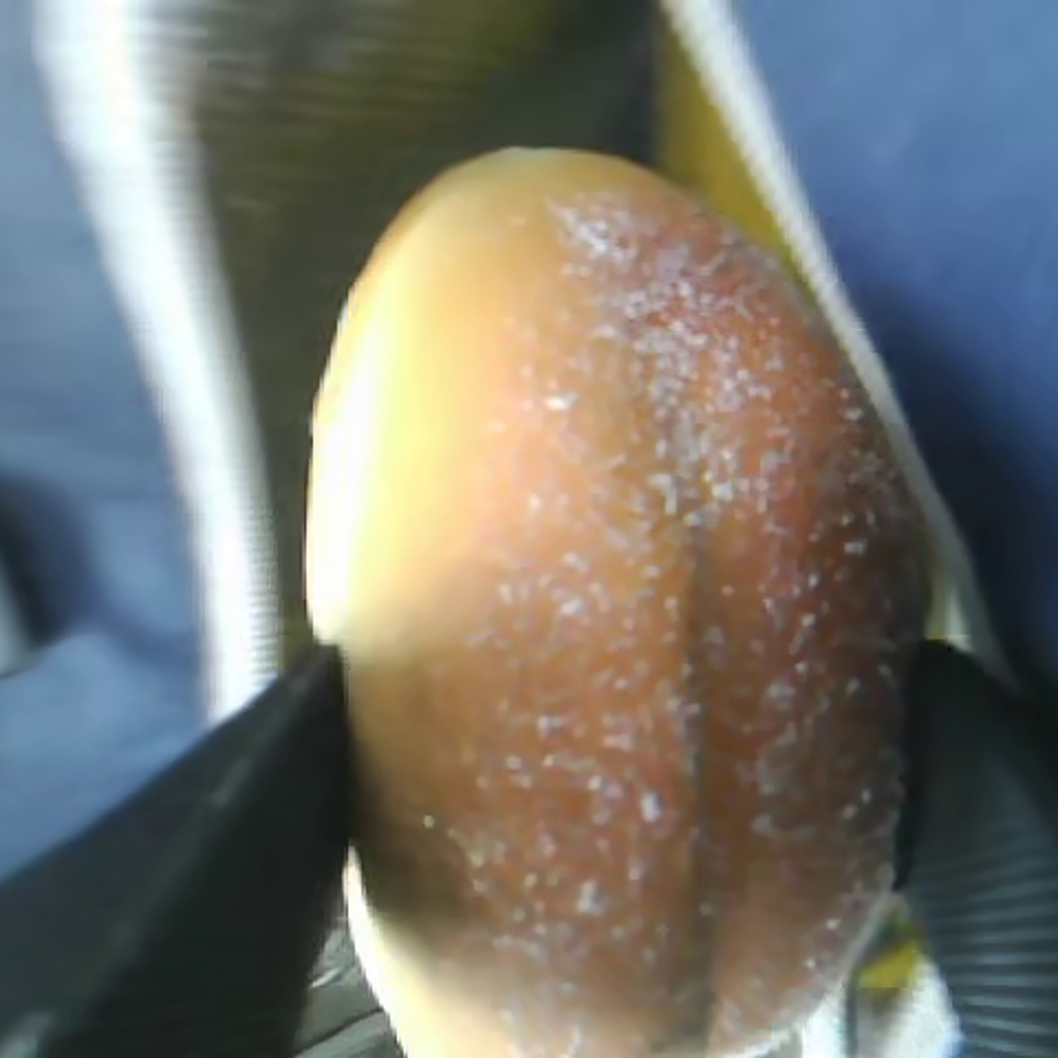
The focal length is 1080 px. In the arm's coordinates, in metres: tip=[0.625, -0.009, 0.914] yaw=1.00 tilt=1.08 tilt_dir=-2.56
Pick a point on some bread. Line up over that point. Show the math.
Bread: at (618, 585)
Spot straight below the gripper: (625, 715)
Gap right in the image ≈ 0.017 m
Gap up in the image ≈ 0.018 m
Image right, in the arm's axes = (cos(yaw), sin(yaw)) = (cos(1.00), sin(1.00)) = (0.540, 0.841)
Image up, in the arm's axes = (-sin(yaw), cos(yaw)) = (-0.841, 0.540)
Move = gap right × image right + gap up × image up = 0.017 × (0.540, 0.841) + 0.018 × (-0.841, 0.540) = (-0.006, 0.024) m
Target = tip + move = (0.625, -0.009) + (-0.006, 0.024) = (0.619, 0.015) m
Length of the move = √((-0.006)² + 0.024²) = 0.025 m
Lined up to begin with (within 0.02 m)? 0.025 ≥ 0.02, so no
